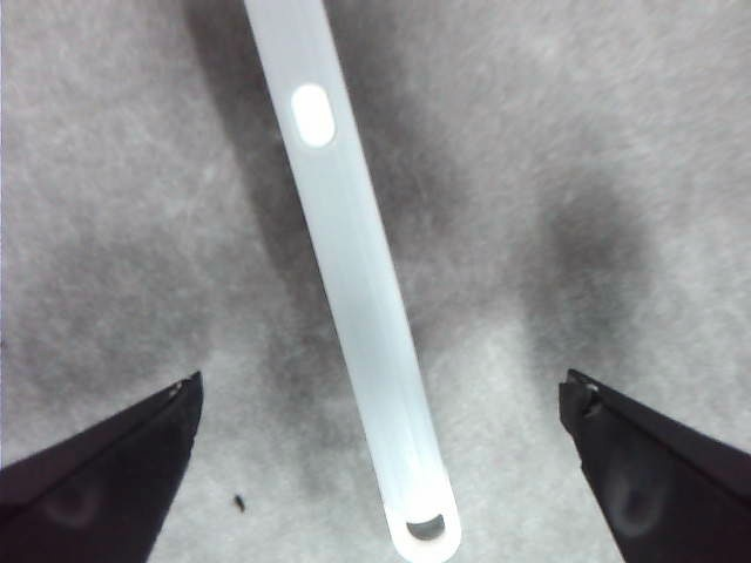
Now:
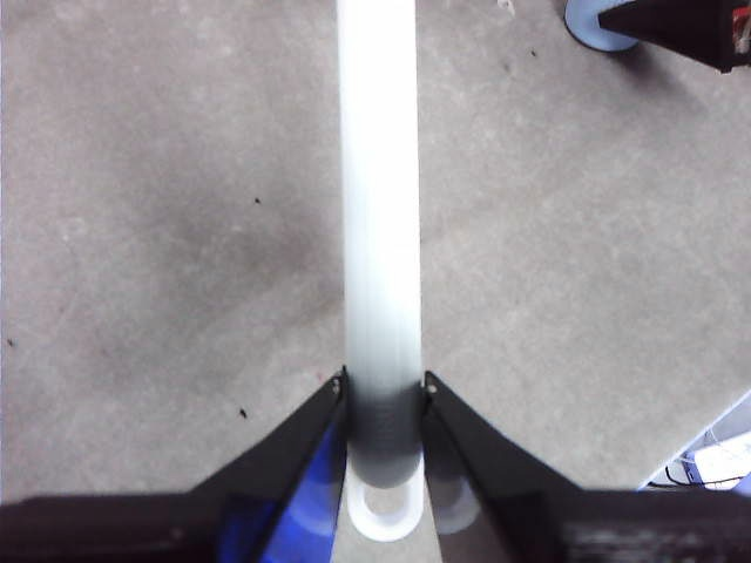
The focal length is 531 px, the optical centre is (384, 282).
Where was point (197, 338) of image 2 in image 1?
[174, 348]
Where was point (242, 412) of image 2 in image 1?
[237, 499]
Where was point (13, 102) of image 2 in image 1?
out of view
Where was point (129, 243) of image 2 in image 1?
[67, 133]
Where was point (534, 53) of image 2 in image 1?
out of view
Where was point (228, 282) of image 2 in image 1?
[245, 246]
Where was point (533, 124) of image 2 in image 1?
out of view
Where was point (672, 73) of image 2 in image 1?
out of view
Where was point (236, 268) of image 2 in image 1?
[265, 220]
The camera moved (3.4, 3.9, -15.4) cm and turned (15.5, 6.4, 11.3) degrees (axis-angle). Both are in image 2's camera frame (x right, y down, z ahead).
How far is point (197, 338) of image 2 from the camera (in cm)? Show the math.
Same point in image 1: (174, 348)
Lens distortion: small
Corrected for the turn = (174, 348) rotated by (-15.5, -6.4, -11.3) degrees = (115, 564)
Parallax in y = 564 - 338 = 226 px
Pixels from centre = 564 - 282 = 282 px
Depth = (focal length · move down - pixels from centre · move ahead) / parallax = (531 · 3.9 - 282 · (-15.4)) / 226 = (2070.9 - (-4342.8)) / 226 = 6413.7 / 226 = 28.4 cm
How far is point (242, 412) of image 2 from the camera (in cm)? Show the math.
Same point in image 1: (237, 499)
Lens distortion: small
Corrected for the turn = (237, 499) rotated by (-15.5, -6.4, -11.3) degrees = (210, 745)
Parallax in y = 745 - 412 = 333 px
Pixels from centre = 745 - 282 = 463 px
Depth = (focal length · move down - pixels from centre · move ahead) / parallax = (531 · 3.9 - 463 · (-15.4)) / 333 = (2070.9 - (-7130.2)) / 333 = 9201.1 / 333 = 27.6 cm
